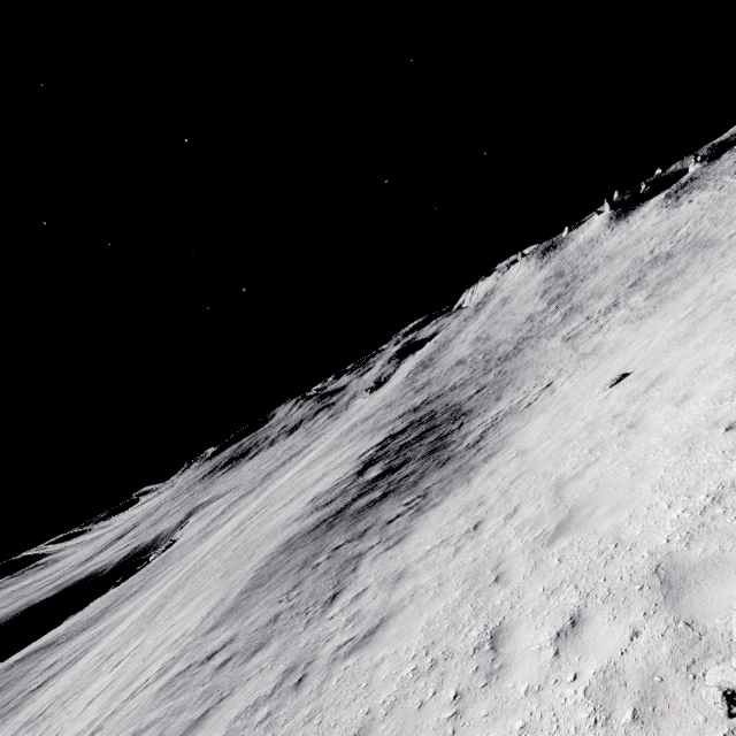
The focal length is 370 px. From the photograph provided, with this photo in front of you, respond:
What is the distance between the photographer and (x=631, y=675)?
124 inches

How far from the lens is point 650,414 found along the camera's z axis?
7992mm

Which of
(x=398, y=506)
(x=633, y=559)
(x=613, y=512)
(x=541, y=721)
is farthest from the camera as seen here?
(x=398, y=506)

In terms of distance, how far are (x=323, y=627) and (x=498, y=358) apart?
36047 mm

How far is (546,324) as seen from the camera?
41.9 meters

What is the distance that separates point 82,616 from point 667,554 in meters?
77.3

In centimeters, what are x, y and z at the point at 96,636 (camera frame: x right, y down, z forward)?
(-2982, 2944, 4034)

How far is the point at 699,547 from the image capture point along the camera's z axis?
3.84 meters

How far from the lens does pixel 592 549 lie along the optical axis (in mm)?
5125

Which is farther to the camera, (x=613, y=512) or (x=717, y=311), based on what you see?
(x=717, y=311)

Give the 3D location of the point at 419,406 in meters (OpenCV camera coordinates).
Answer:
(5.41, 4.08, 38.94)

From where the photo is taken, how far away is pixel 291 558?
1475 centimetres

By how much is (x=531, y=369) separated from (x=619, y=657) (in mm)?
25890

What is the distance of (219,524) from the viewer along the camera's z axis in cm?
6297

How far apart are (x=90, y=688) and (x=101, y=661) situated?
17.7ft

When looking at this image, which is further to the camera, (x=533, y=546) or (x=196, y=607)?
(x=196, y=607)

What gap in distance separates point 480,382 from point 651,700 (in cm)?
3198

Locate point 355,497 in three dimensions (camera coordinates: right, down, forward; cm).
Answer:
(-61, 652, 1855)

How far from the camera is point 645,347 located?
13.9 metres

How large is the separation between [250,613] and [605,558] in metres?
11.2

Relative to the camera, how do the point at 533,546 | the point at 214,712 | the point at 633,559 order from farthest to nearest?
the point at 214,712, the point at 533,546, the point at 633,559

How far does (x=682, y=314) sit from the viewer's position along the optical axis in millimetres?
14570

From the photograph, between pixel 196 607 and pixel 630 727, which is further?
pixel 196 607
